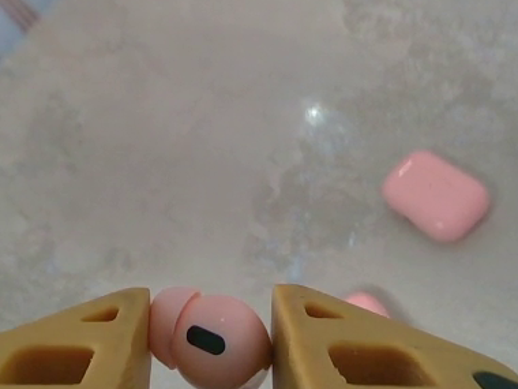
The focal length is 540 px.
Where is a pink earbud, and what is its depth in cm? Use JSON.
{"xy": [210, 339], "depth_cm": 8.4}
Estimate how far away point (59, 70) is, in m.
0.657
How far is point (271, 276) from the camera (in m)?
0.364
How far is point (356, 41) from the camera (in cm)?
46.0
